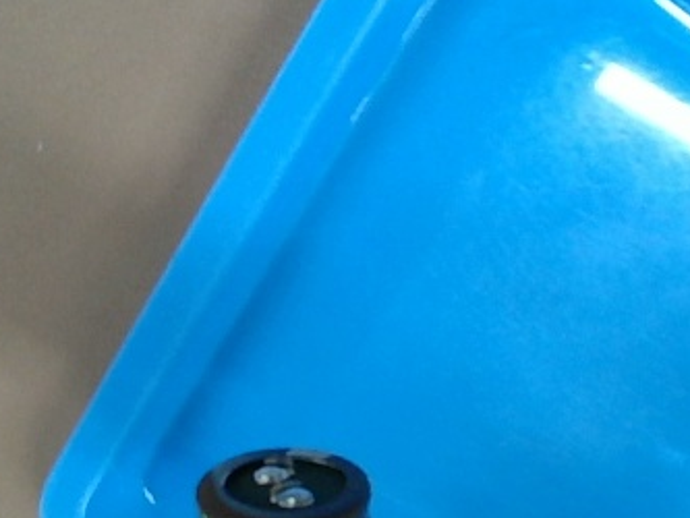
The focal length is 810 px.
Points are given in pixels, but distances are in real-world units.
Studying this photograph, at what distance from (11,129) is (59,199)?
0.024m

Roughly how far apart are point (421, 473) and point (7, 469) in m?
0.139

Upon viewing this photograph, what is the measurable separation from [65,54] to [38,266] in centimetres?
6.4

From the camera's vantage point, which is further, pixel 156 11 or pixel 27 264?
pixel 27 264

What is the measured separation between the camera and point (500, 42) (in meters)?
0.220

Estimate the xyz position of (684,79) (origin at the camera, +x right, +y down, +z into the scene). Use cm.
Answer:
(9.3, -4.9, 22.1)

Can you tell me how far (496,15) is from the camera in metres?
0.218

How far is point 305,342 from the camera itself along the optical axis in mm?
247

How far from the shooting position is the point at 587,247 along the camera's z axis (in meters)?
0.236

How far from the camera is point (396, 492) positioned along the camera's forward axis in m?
0.262

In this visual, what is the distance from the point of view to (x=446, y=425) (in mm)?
254

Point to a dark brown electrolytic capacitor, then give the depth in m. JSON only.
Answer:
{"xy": [276, 512], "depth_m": 0.132}

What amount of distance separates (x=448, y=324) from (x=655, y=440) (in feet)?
0.257

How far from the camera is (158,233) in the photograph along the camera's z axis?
0.787 ft

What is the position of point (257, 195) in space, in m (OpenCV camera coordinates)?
(-0.022, -0.016, 0.204)

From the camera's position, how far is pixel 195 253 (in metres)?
0.209

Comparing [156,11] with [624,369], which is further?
[624,369]
